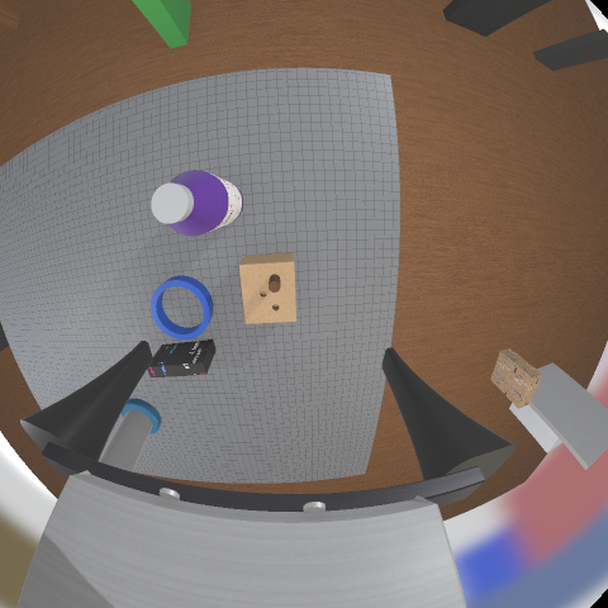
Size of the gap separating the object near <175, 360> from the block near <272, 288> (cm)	8.3cm
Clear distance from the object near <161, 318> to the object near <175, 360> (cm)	1.5cm
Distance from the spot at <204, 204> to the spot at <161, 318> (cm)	24.0cm
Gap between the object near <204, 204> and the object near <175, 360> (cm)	17.6cm
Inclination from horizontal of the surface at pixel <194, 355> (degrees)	90°
